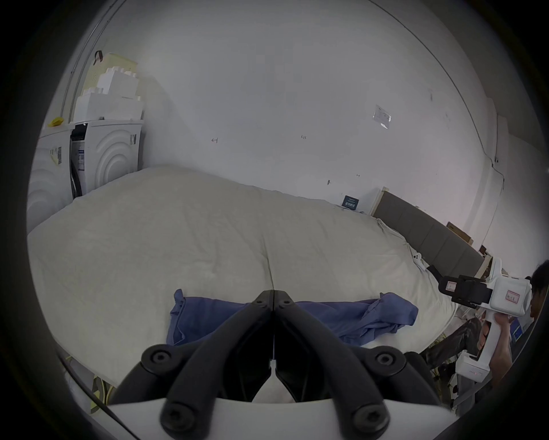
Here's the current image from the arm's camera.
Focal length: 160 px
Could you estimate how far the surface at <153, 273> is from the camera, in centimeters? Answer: 29.2 centimeters.
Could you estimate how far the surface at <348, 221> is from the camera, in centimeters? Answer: 105.2 centimeters.
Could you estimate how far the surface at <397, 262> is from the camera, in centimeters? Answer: 69.7 centimeters.
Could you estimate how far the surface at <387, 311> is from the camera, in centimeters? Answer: 29.4 centimeters.
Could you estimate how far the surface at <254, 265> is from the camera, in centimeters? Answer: 43.3 centimeters.
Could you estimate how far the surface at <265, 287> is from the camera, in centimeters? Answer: 38.0 centimeters.
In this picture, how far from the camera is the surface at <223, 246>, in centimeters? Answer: 46.1 centimeters.
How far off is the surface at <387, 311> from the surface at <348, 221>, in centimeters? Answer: 82.3 centimeters.
